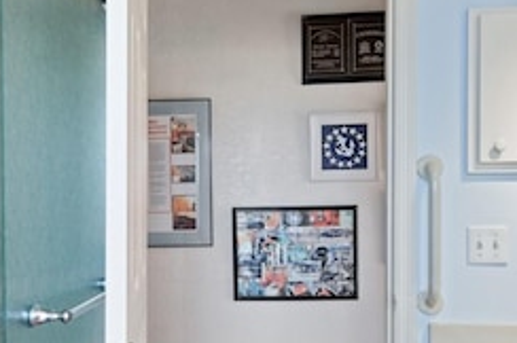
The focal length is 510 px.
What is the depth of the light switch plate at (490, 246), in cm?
157.6
